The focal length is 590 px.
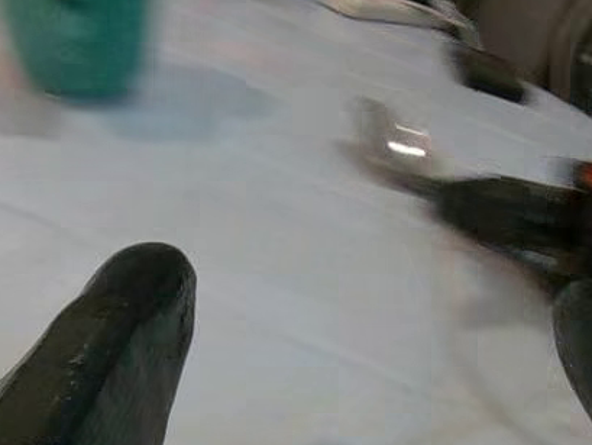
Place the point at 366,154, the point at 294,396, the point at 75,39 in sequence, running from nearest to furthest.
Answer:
1. the point at 294,396
2. the point at 75,39
3. the point at 366,154

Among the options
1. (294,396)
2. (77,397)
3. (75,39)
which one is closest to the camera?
(77,397)

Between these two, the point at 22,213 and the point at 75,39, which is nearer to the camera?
the point at 22,213

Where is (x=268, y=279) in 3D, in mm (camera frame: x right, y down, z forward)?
(-10, 22, 232)

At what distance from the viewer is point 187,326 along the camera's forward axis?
10.2cm

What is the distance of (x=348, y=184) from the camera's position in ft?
1.038

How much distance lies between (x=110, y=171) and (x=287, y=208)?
8.0cm

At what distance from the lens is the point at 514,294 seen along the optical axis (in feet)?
0.863

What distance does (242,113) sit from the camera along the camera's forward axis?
36.4 centimetres

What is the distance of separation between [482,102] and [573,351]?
482mm

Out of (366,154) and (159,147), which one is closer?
(159,147)

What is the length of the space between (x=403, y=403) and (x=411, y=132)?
182mm

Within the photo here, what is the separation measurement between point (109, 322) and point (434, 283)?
0.665ft

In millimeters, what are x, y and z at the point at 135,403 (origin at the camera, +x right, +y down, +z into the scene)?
(-20, 22, 74)

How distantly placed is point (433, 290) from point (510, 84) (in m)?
0.408

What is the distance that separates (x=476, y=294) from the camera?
0.256 metres

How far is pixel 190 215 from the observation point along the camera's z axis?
0.257 m

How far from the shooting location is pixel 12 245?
8.45 inches

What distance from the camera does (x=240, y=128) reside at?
1.137 ft

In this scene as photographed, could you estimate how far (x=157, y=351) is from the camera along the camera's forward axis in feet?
0.269

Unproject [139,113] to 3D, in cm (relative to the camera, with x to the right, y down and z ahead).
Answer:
(-8.4, -5.8, 32.9)

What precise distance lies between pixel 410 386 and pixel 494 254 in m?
0.114

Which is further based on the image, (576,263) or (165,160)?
(165,160)
